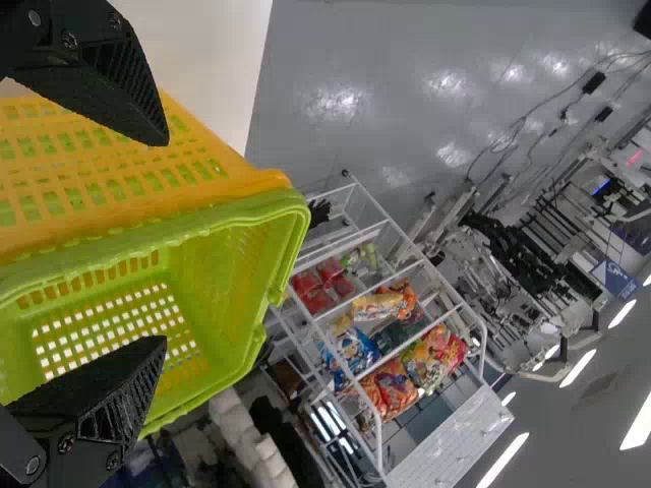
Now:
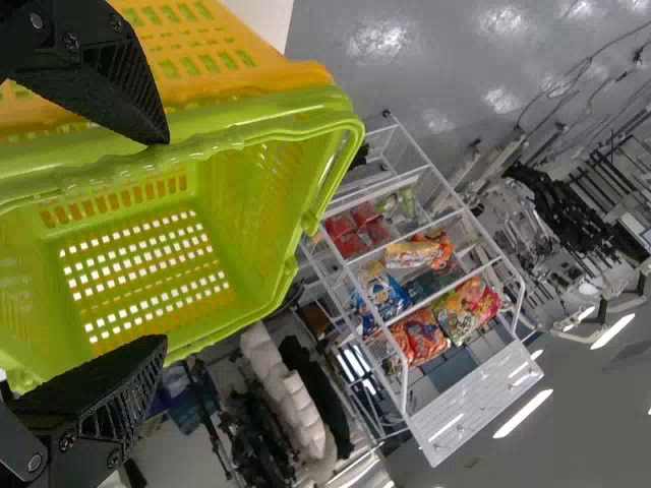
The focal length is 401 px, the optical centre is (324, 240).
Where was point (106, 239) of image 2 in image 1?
[79, 316]
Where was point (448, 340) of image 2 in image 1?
[419, 389]
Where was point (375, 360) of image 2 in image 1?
[349, 416]
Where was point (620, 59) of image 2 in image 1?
[551, 117]
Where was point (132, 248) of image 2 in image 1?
[105, 324]
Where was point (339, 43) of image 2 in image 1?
[298, 111]
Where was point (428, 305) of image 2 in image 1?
[397, 356]
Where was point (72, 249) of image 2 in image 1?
[45, 329]
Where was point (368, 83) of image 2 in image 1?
[326, 147]
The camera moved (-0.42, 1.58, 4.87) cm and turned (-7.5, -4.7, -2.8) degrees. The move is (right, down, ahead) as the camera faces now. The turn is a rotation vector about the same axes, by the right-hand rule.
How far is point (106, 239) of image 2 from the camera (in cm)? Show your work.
In image 1: (79, 316)
Lens distortion: small
With the camera's turn undone = (79, 316) rotated by (7.5, 4.7, 2.8) degrees = (123, 250)
Parallax in x = 123 − 106 = 17 px
Pixels from centre = 123 − 324 = -201 px
Depth = (focal length × move right − pixels from centre × move ahead) / parallax = (401 × (-0.42) − (-201) × 4.87) / 17 = (-168.42 − (-978.87)) / 17 = 810.45 / 17 = 47.7 cm
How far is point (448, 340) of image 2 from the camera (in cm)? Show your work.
In image 1: (419, 389)
Lens distortion: small
With the camera's turn undone = (419, 389) rotated by (7.5, 4.7, 2.8) degrees = (444, 339)
Parallax in x = 444 − 448 = -4 px, too small to triangulate
Depth by eye ≈ 176.9 cm
